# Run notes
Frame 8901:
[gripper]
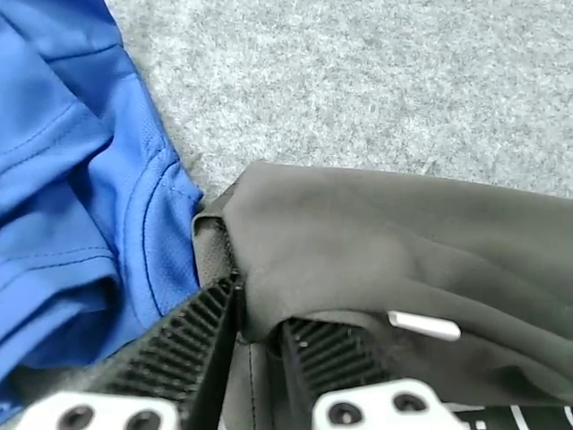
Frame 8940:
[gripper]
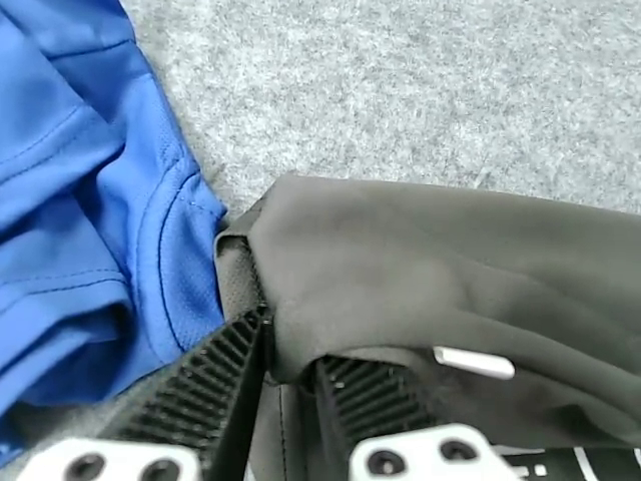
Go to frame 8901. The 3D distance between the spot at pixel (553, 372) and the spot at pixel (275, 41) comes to 6.9 inches.
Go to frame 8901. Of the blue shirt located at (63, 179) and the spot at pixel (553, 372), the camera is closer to the spot at pixel (553, 372).
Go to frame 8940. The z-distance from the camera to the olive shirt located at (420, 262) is 5.3 inches.
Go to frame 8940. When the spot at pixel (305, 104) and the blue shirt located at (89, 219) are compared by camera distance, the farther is the spot at pixel (305, 104).
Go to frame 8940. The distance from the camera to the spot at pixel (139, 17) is 7.9 inches.
